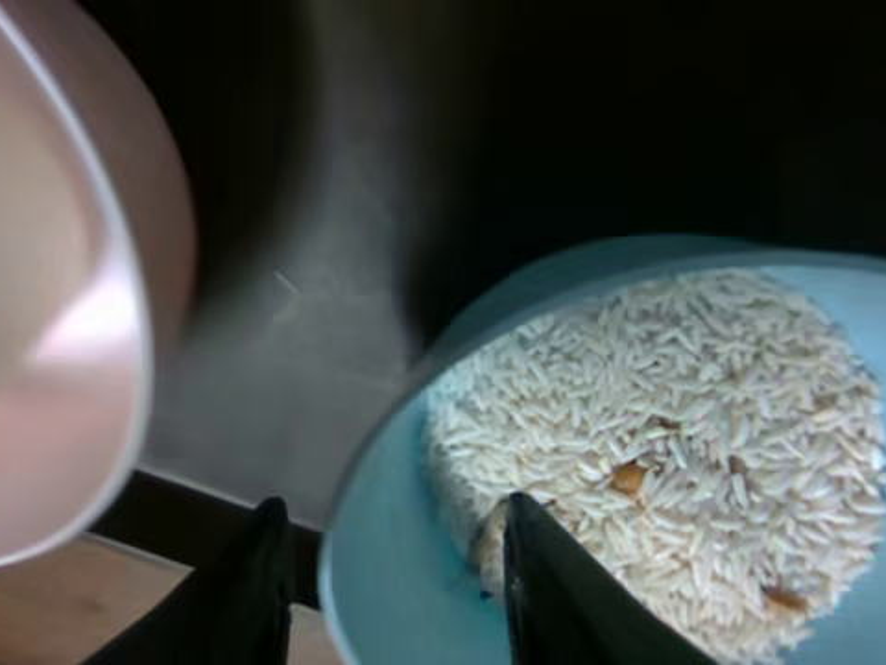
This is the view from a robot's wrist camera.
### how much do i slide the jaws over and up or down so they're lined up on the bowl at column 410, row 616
Right: 0.01 metres, down: 0.04 metres.

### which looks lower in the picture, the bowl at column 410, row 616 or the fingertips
The bowl at column 410, row 616.

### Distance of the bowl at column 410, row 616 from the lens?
0.13 metres.

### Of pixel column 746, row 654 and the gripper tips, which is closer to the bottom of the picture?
Pixel column 746, row 654.

